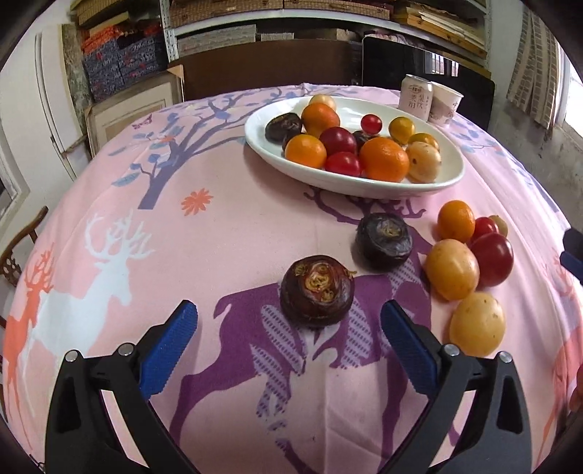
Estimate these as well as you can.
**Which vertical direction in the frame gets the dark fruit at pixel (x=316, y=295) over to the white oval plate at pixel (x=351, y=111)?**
up

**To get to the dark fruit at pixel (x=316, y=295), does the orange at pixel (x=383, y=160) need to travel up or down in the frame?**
down

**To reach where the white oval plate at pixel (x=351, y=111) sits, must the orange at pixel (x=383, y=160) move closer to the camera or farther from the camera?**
farther

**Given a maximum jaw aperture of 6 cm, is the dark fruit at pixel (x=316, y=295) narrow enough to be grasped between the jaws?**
yes

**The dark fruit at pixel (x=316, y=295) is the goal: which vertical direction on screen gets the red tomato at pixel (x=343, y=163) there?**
down

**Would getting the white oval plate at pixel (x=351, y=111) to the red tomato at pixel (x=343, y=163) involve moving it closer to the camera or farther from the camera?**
closer

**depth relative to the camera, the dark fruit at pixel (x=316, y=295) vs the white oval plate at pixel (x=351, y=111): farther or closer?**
closer

